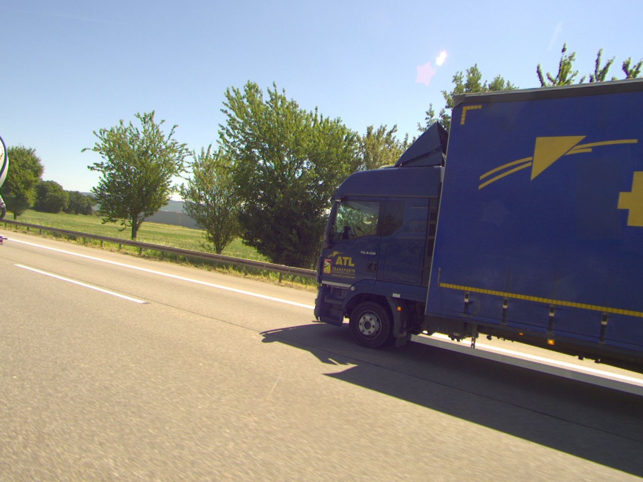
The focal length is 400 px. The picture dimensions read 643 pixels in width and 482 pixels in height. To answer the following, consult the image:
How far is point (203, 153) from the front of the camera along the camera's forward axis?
88.5 ft

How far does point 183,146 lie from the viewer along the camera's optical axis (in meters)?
32.3

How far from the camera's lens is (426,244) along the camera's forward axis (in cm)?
617

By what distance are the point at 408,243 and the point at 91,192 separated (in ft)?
108

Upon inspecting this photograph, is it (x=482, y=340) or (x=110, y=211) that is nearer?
(x=482, y=340)

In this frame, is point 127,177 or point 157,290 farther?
point 127,177

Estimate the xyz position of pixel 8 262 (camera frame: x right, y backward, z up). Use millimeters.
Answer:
(-9264, -12077, -612)

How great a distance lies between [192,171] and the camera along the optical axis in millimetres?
29577

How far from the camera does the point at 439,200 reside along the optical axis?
618 cm

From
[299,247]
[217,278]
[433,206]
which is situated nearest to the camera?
[433,206]

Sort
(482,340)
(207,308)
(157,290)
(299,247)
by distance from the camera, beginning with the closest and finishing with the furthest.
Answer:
(482,340) → (207,308) → (157,290) → (299,247)

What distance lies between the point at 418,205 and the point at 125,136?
31291 mm

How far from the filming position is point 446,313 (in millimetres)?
6434

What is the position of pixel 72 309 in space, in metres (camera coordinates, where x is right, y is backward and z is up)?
(-4.18, -6.81, -1.12)

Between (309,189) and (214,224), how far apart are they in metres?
9.62

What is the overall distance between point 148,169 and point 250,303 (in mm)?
24256

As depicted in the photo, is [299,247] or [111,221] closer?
[299,247]

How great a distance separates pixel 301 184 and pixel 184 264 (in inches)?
285

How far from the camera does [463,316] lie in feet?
20.5

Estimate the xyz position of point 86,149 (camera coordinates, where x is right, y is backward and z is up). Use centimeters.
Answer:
(-1773, -3080, 666)

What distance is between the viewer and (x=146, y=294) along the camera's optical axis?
9.37 m

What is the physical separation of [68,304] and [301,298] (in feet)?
21.3

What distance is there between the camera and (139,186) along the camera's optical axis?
30.7m
